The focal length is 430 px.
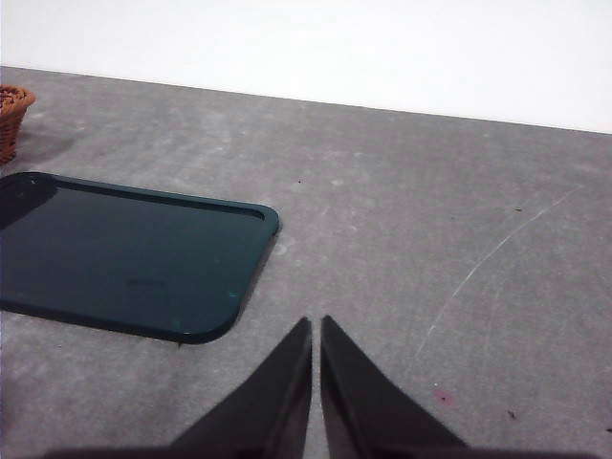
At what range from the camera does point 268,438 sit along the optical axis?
2.69 inches

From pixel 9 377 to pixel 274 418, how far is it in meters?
0.235

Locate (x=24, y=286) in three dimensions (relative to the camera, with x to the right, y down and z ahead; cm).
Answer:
(-19.6, 3.9, 29.3)

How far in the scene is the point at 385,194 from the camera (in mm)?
447

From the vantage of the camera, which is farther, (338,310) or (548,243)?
(548,243)

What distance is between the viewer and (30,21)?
71.1cm

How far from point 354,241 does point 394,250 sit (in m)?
0.035

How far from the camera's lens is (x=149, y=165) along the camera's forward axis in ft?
1.527

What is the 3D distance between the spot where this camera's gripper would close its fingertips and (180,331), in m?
0.168

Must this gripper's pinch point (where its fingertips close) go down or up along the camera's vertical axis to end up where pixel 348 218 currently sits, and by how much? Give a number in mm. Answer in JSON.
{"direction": "up", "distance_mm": 39}

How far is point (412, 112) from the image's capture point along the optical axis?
0.686m

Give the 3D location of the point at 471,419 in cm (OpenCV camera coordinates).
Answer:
(8.5, 10.3, 23.3)

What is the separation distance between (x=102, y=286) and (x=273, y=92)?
49.3 cm

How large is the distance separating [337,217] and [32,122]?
1.388ft

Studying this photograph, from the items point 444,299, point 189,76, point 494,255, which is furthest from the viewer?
point 189,76

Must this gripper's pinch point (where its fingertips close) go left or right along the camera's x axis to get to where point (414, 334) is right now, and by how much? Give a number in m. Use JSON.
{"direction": "right", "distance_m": 0.065}

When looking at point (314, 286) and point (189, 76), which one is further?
point (189, 76)

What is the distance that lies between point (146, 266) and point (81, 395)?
0.107 meters

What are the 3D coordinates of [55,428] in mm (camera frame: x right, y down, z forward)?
(-128, 100, 214)

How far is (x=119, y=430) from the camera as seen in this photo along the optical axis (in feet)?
0.709

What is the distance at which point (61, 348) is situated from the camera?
0.256m

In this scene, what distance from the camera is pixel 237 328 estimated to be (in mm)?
278

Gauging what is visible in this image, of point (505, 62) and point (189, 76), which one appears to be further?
point (189, 76)

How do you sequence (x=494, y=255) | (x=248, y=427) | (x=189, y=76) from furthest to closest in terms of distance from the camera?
1. (x=189, y=76)
2. (x=494, y=255)
3. (x=248, y=427)

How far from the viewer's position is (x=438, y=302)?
0.311 m

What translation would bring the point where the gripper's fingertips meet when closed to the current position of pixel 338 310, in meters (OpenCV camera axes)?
(0.016, 0.027, 0.175)

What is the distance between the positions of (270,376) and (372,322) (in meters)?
0.210
